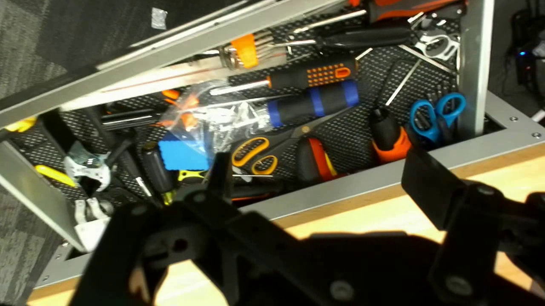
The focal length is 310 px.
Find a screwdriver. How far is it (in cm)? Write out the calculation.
Position in the image: (328, 70)
Edges: (209, 94), (356, 65)
Span in pixels = √((356 - 209)² + (94 - 65)²) = 150 px
Real span ≈ 18.5 cm
Depth = focal length × real span / span in pixels = 310 × 18.5 / 150 = 38.2 cm
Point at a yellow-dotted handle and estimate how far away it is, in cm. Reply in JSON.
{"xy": [44, 170], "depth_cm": 45.1}
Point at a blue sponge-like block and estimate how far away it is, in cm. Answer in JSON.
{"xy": [182, 157], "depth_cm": 43.0}
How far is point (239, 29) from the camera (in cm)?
31.1
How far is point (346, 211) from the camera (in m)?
0.396
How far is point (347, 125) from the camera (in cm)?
45.8
